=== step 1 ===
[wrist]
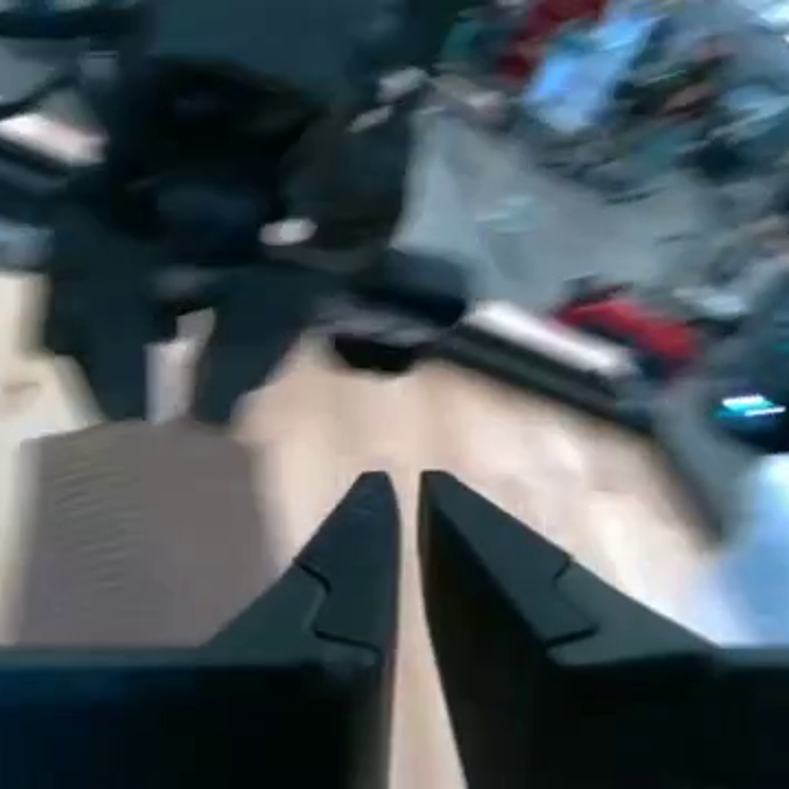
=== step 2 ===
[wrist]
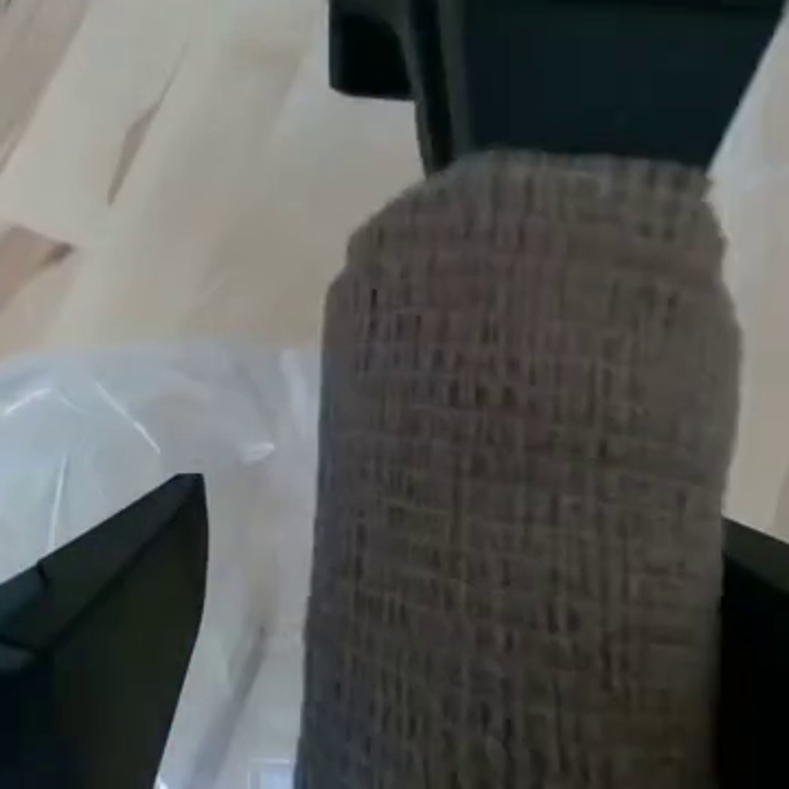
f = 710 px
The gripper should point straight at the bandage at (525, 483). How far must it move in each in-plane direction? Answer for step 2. Jog 0.5 centimetres to the right and 2.9 centimetres up.
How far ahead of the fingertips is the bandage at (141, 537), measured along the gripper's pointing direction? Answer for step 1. The bandage at (141, 537) is 4.3 centimetres ahead.
